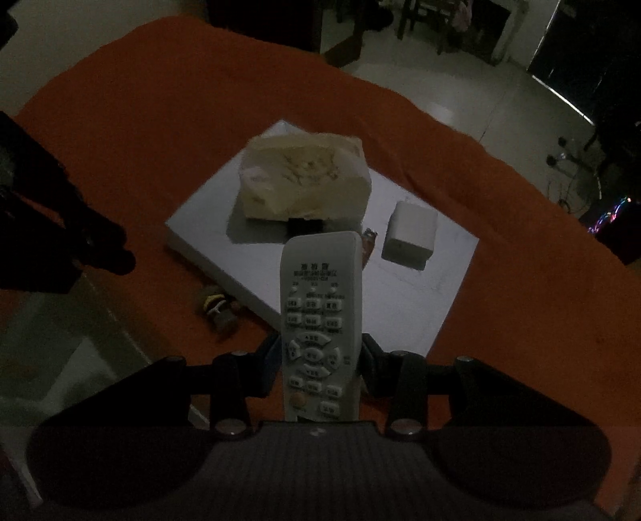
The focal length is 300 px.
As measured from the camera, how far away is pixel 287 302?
13.3 centimetres

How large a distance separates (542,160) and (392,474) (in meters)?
1.75

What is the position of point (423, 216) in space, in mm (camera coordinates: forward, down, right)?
(337, -69, 117)

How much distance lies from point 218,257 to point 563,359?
19.86 inches

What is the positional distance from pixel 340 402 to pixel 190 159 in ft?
1.42

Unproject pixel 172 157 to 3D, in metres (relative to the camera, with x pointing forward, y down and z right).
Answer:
(0.412, -0.189, -0.248)

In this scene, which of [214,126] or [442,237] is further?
[214,126]

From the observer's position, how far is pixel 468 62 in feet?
5.22

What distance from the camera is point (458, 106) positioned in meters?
1.31

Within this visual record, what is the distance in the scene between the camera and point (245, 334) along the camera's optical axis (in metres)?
0.32

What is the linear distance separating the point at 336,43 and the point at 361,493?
5.268 ft

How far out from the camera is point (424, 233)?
12.85 inches

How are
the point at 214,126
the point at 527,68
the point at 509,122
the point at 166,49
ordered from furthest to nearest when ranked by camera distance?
1. the point at 527,68
2. the point at 509,122
3. the point at 166,49
4. the point at 214,126

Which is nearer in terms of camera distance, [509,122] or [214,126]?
[214,126]

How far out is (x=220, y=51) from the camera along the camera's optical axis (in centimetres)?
55.1

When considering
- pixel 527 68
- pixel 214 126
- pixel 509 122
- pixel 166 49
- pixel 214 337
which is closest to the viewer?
pixel 214 337

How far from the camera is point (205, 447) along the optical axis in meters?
0.05

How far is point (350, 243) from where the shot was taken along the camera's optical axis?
0.13 metres

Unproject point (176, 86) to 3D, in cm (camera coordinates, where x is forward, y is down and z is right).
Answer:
(49.0, -40.2, -32.0)

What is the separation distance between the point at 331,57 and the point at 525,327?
56.67 inches

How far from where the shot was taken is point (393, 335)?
30.2 centimetres

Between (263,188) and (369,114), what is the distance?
0.32 metres

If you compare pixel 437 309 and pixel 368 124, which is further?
pixel 368 124
